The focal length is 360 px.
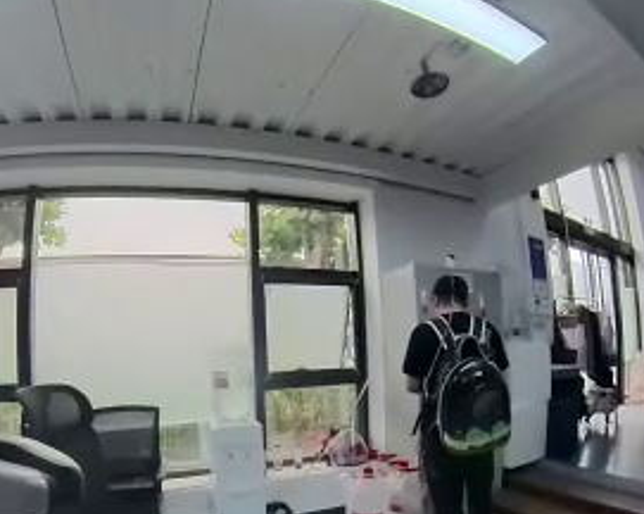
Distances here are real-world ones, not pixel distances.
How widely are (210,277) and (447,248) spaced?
6.699 ft

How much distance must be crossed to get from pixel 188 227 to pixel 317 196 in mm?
1100

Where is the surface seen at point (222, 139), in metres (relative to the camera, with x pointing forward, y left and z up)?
(2.521, 0.680, 0.852)

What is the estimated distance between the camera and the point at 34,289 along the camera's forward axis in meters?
2.10

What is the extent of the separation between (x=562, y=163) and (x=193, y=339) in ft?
10.37

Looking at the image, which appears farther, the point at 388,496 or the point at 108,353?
the point at 108,353

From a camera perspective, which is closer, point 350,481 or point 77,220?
point 350,481

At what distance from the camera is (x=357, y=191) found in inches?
121.74

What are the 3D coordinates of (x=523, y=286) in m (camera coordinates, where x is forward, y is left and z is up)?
(3.511, -2.060, -0.220)

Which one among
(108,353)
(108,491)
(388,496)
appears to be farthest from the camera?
(108,353)

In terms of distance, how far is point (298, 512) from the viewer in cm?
206.0

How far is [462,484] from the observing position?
1.46 metres

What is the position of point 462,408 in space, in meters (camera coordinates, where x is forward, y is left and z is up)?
(1.257, -0.553, -0.548)

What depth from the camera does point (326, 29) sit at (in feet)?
6.03

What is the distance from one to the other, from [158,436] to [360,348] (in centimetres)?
174.8

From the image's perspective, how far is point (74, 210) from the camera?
2404 millimetres

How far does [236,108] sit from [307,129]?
0.56 m

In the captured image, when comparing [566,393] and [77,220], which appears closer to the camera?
[77,220]

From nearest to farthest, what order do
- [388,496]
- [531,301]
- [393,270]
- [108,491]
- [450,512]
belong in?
[108,491], [450,512], [388,496], [393,270], [531,301]

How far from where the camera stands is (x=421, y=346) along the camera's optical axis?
165.1 cm

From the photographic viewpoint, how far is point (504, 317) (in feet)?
9.85

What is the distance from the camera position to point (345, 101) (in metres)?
2.44

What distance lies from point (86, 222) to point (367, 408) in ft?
8.73
